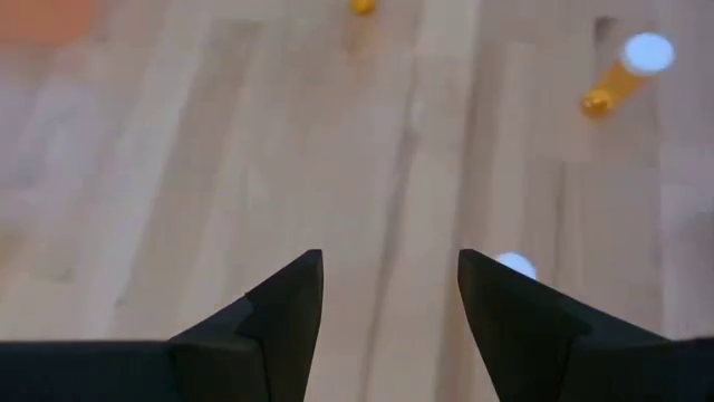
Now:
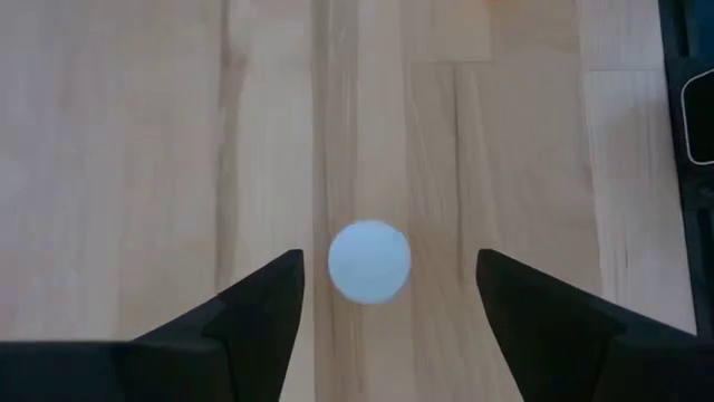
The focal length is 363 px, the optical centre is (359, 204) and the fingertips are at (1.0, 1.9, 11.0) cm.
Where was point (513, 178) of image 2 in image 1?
[597, 253]
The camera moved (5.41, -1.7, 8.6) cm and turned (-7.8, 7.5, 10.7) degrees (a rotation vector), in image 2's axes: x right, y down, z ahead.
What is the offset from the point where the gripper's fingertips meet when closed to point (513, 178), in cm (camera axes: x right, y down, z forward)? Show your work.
In image 1: (597, 253)
Lens distortion: small, but there's too little parallax to triangulate reliably
Estimated depth ≈ 17.8 cm
Right of the camera = (x - centre x) × depth / focal length = (513 - 359) × 17.8 / 363 = 7.6 cm
Down from the camera = (y - centre y) × depth / focal length = (178 - 204) × 17.8 / 363 = -1.3 cm
Offset = (right, down, depth) - fingertips = (7.6, -1.3, 17.8) - (1.0, 1.9, 11.0) = (6.6, -3.2, 6.8) cm
If I closed now, would that point be between the fingertips? no
